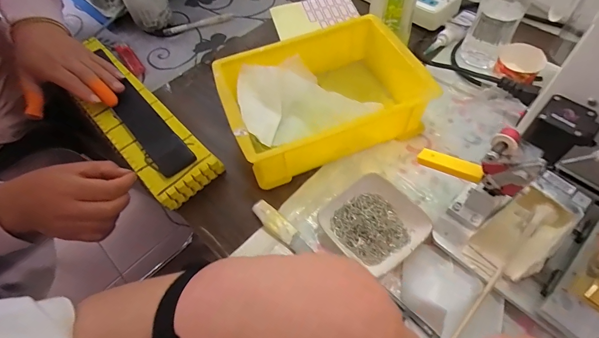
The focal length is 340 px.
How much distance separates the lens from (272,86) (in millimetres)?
459

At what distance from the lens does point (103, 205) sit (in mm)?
364

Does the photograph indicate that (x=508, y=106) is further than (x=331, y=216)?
Yes

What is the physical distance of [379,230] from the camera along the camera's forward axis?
0.372 meters

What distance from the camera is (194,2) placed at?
657 mm

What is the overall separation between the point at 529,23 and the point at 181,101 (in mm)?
537

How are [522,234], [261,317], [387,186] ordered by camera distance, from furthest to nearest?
[387,186] → [522,234] → [261,317]

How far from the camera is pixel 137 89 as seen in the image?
0.477 meters

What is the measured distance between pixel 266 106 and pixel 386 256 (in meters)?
0.246

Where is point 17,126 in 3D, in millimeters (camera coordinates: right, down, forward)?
(-473, -70, 567)

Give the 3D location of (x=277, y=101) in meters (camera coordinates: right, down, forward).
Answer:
(-0.030, -0.092, 0.463)

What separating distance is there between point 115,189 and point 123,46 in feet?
1.162

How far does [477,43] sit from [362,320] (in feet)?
1.517

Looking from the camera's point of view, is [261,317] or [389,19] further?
[389,19]

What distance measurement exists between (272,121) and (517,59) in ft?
1.219

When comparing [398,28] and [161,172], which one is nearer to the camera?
[161,172]

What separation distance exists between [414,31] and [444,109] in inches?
6.69

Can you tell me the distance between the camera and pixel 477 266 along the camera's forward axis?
13.02 inches

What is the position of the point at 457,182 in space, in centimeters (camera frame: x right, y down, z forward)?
(19.0, 1.6, 40.6)

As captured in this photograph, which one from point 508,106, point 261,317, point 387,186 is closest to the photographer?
point 261,317

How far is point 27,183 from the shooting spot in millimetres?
373

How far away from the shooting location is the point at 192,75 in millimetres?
556

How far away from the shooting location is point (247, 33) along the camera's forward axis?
0.601 metres
